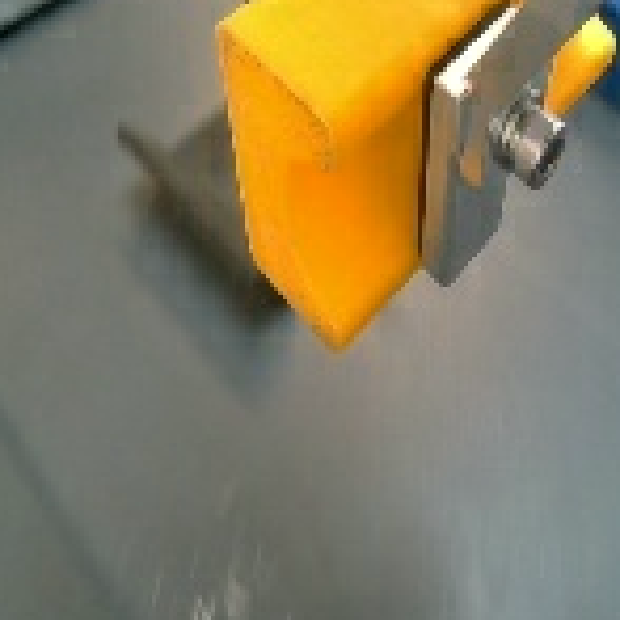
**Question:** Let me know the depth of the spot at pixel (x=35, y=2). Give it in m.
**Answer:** Approximately 0.499m.

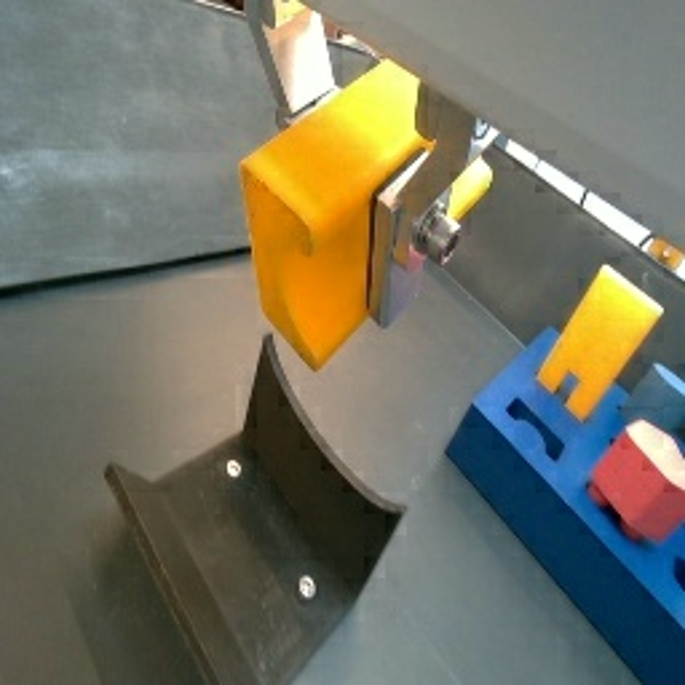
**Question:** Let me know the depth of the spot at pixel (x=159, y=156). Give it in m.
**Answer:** Approximately 0.401m.

